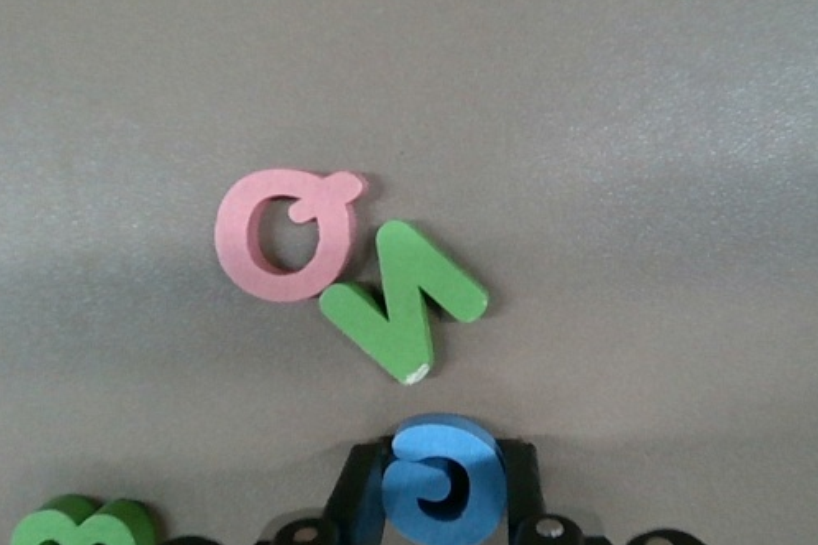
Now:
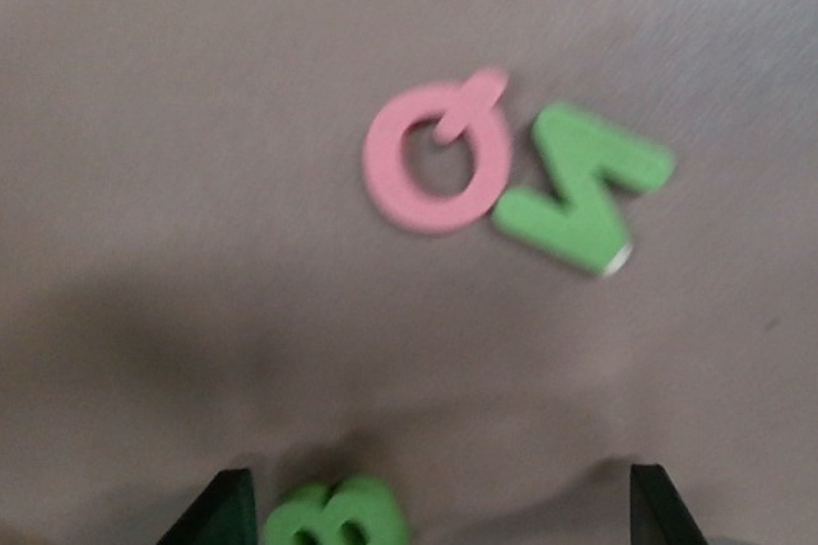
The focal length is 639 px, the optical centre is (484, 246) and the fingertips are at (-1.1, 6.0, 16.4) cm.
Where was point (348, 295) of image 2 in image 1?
[170, 330]
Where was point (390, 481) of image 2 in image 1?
[156, 515]
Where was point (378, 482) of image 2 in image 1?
[143, 512]
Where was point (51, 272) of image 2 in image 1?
out of view
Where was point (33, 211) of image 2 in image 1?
out of view
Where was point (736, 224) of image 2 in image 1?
[532, 372]
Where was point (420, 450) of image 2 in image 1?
[194, 492]
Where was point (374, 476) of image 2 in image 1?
[141, 506]
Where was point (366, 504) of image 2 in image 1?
[123, 531]
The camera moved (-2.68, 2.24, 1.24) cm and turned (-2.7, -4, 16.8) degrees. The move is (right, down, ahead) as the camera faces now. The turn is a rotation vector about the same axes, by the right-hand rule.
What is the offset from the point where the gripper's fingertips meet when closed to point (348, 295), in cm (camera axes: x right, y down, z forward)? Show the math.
Match in image 1: (170, 330)
Lens distortion: small
Without the rotation = (170, 330) rotated by (2.7, 4, -16.8) degrees = (257, 375)
Disparity in x = 257 − 348 = -91 px
Pixels from centre = 257 − 484 = -227 px
Depth = (focal length × move right − pixels from centre × move ahead) / disparity = (639 × (-2.68) − (-227) × 1.24) / (-91) = (-1712.52 − (-281.48)) / (-91) = -1431.04 / (-91) = 15.7 cm
Right of the camera = (x − centre x) × depth / focal length = (348 − 484) × 15.7 / 639 = -3.3 cm
Down from the camera = (y − centre y) × depth / focal length = (295 − 246) × 15.7 / 639 = 1.2 cm
From the fingertips = (right, down, depth) − fingertips = (-3.3, 1.2, 15.7) − (-1.1, 6.0, 16.4) = (-2.2, -4.8, -0.7) cm
Is that point where the fingertips would close? no
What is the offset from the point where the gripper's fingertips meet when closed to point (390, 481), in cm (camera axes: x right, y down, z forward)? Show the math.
Match in image 1: (156, 515)
Lens distortion: small
Without the rotation = (156, 515) rotated by (2.7, 4, -16.8) degrees = (298, 546)
Disparity in x = 298 − 390 = -92 px
Pixels from centre = 298 − 484 = -186 px
Depth = (focal length × move right − pixels from centre × move ahead) / disparity = (639 × (-2.68) − (-186) × 1.24) / (-92) = (-1712.52 − (-230.64)) / (-92) = -1481.88 / (-92) = 16.1 cm
Right of the camera = (x − centre x) × depth / focal length = (390 − 484) × 16.1 / 639 = -2.4 cm
Down from the camera = (y − centre y) × depth / focal length = (481 − 246) × 16.1 / 639 = 5.9 cm
From the fingertips = (right, down, depth) − fingertips = (-2.4, 5.9, 16.1) − (-1.1, 6.0, 16.4) = (-1.3, -0.1, -0.3) cm
Is that point where the fingertips would close? yes
